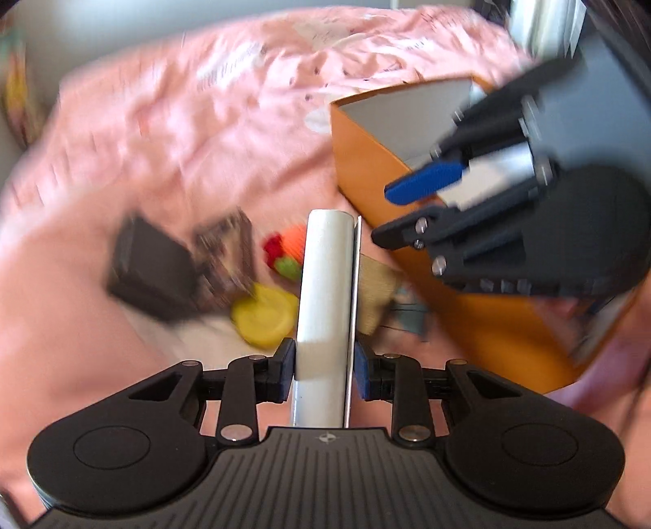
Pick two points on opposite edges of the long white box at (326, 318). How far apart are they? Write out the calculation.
Actual size ≈ 2.6 cm
Endpoints: (298, 317), (355, 321)
Size in the image = √((355 - 298)² + (321 - 317)²) = 57 px
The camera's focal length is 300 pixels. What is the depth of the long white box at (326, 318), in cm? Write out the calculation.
Depth = focal length · actual size / size in the image = 300 · 2.6 / 57 = 13.7 cm
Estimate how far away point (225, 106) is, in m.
0.429
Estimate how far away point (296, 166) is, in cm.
33.4
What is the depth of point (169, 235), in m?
0.239
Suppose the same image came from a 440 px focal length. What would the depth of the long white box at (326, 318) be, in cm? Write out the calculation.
Depth = focal length · actual size / size in the image = 440 · 2.6 / 57 = 20.1 cm
